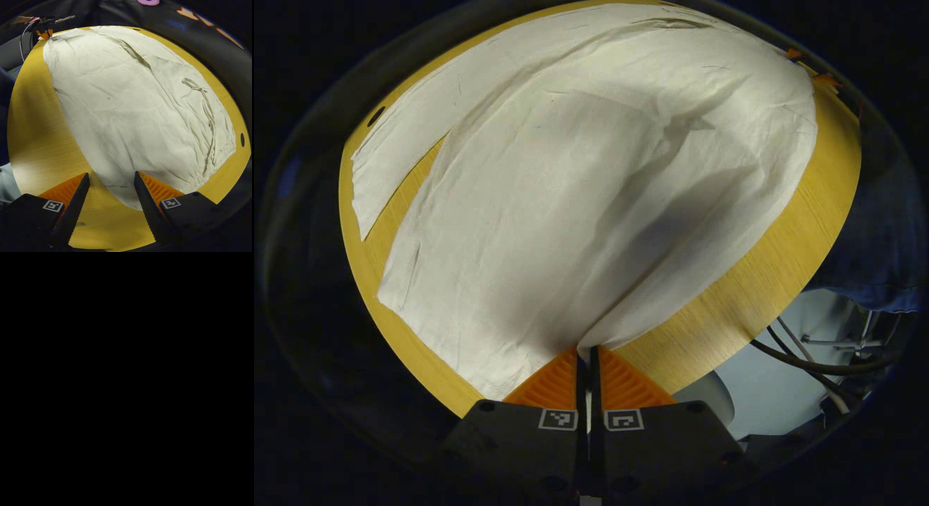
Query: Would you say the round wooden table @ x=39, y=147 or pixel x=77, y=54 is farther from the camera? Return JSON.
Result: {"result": "pixel x=77, y=54"}
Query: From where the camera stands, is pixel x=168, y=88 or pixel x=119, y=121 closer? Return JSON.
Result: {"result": "pixel x=119, y=121"}
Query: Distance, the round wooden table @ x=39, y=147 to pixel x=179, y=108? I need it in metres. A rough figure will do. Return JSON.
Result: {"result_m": 0.28}
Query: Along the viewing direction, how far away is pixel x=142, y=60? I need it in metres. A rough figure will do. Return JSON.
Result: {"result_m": 0.26}
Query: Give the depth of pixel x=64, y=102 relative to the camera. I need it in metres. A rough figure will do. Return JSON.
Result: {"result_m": 0.18}
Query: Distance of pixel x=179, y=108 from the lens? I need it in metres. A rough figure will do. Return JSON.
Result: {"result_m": 0.22}
